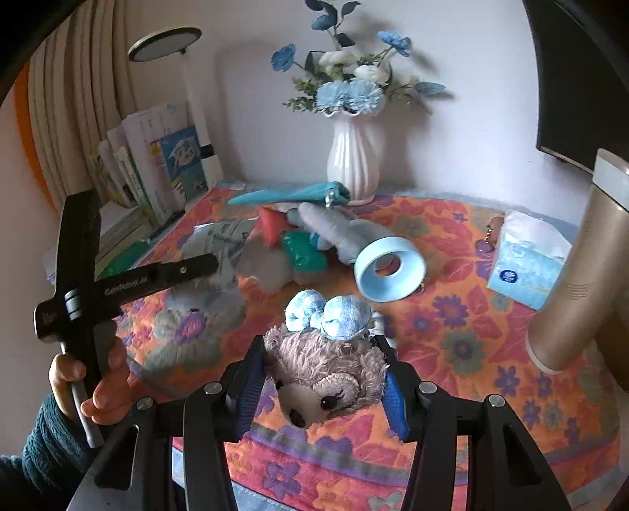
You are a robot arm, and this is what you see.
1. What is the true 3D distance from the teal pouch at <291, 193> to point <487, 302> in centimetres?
Around 24.7 cm.
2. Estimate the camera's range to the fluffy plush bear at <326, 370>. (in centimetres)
Around 8.9 cm.
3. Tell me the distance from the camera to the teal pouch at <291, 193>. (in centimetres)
Around 25.0 cm.
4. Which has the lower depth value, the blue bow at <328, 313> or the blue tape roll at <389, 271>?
The blue bow.
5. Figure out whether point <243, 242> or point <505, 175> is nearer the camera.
Point <243, 242>.
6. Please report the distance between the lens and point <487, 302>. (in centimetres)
Around 21.6 cm.
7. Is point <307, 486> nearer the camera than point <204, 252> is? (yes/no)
Yes.
